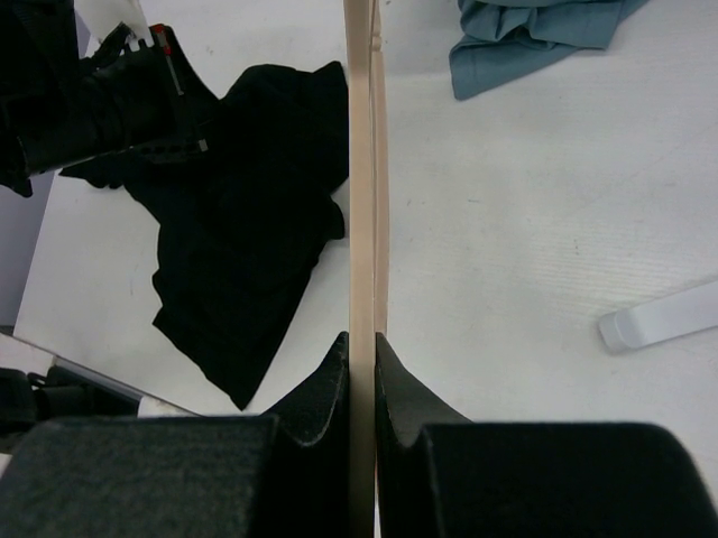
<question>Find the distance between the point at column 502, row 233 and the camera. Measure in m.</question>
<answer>~0.389 meters.</answer>
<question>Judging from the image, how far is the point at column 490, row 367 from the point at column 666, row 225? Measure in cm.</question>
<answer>~17.5 centimeters.</answer>
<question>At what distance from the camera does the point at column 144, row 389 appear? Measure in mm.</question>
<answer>~550 millimeters.</answer>
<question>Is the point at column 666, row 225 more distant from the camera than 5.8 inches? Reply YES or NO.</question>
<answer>YES.</answer>
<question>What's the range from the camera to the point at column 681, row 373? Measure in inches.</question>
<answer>~12.4 inches.</answer>
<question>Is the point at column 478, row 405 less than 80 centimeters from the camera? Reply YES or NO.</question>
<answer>YES.</answer>
